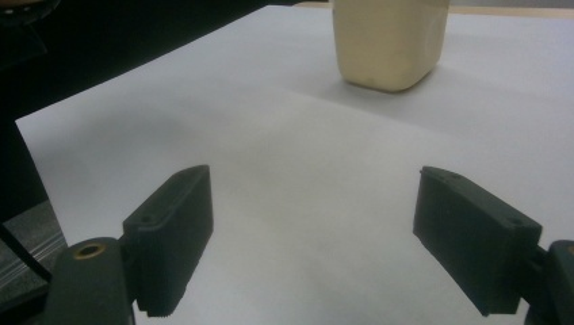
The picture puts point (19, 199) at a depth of 45.0 inches.
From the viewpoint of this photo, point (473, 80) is 10.7 inches away.
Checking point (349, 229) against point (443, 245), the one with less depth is point (443, 245).
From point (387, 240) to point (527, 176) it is 3.9 inches.
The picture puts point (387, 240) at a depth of 6.7 inches.
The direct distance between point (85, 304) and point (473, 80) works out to 12.7 inches.
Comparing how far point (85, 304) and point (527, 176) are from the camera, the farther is point (527, 176).
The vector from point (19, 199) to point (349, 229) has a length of 57.2 inches.
